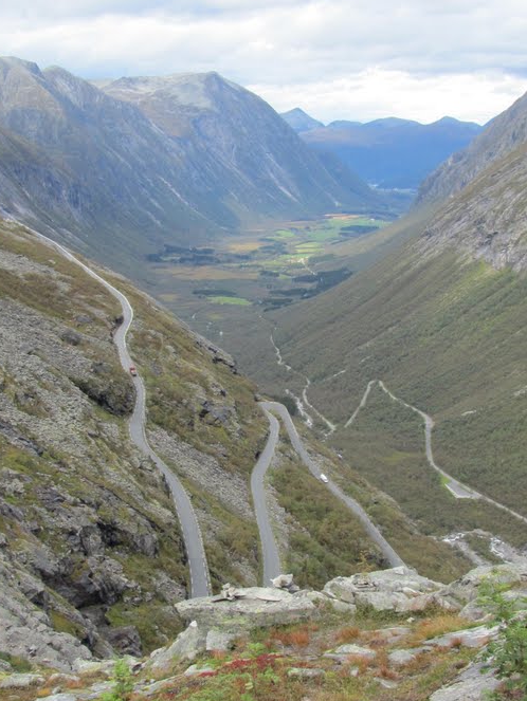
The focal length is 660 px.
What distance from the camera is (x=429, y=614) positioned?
2113cm

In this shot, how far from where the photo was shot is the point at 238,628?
2088 cm

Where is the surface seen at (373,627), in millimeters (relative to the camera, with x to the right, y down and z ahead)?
(3559, 9013, 20466)

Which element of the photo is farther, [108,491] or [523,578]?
[108,491]

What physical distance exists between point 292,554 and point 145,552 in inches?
777

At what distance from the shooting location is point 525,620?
912 cm

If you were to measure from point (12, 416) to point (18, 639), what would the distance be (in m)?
32.5

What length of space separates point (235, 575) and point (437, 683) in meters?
41.7

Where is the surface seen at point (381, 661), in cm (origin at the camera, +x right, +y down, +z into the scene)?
(298, 785, 1580)

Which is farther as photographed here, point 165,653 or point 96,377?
point 96,377

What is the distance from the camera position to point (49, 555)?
37.3 metres

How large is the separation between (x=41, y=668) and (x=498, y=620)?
59.1ft

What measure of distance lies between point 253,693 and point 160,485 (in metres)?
50.9

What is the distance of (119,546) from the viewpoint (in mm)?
46002

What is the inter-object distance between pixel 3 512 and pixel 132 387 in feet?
135

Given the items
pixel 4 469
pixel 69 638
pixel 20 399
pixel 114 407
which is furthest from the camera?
pixel 114 407

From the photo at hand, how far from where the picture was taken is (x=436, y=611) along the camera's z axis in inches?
835

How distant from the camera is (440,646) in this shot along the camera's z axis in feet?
52.8

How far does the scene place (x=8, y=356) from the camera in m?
65.8

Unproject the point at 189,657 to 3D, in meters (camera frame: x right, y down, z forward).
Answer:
(-2.28, 9.48, 19.32)

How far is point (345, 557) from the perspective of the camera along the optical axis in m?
66.6

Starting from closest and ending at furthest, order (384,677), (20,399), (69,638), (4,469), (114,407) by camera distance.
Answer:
(384,677) → (69,638) → (4,469) → (20,399) → (114,407)

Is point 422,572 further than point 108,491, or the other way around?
point 422,572
